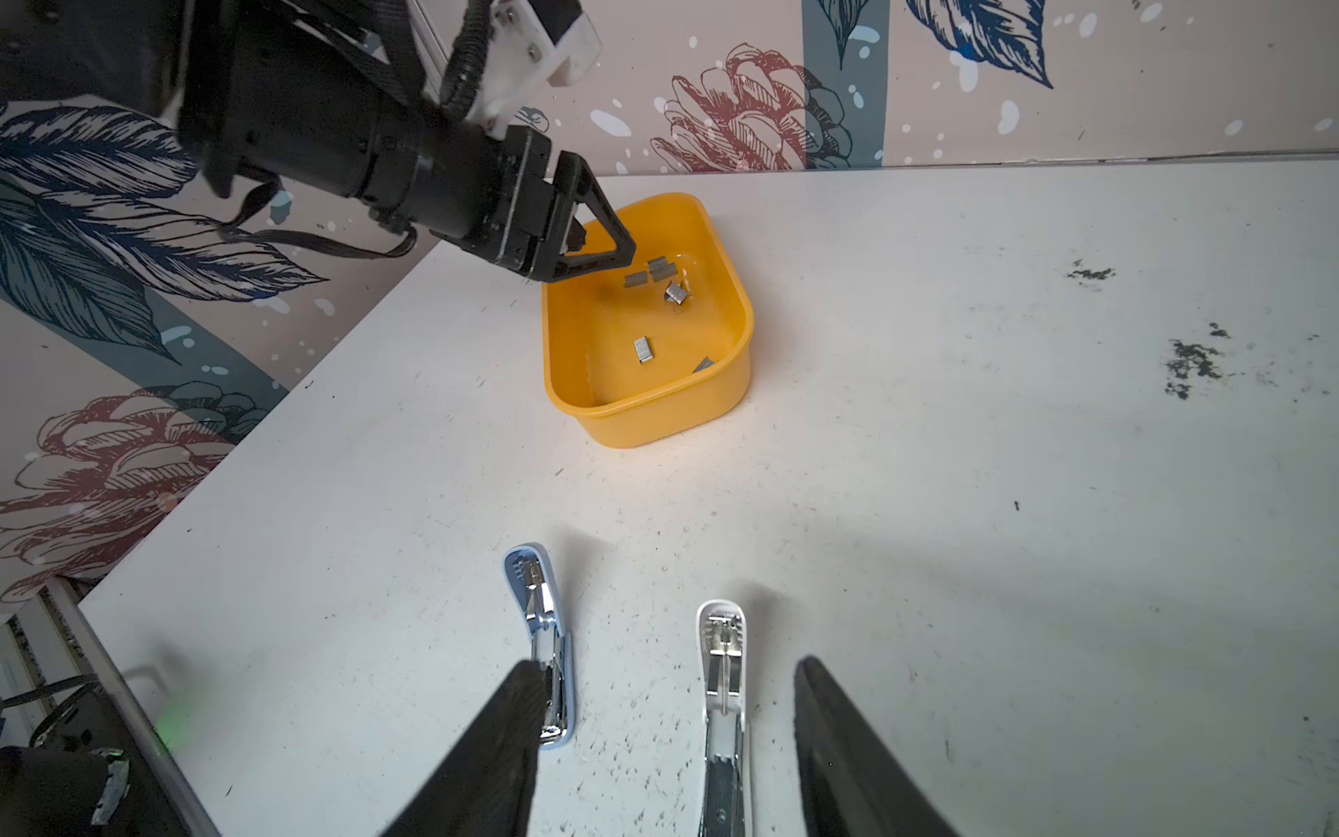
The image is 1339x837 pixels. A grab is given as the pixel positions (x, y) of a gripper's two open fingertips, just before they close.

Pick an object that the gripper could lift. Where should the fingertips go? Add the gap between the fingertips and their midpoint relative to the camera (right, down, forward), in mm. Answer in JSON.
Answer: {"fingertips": [[508, 613], [575, 585]], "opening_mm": 46, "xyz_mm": [-79, 111, 297]}

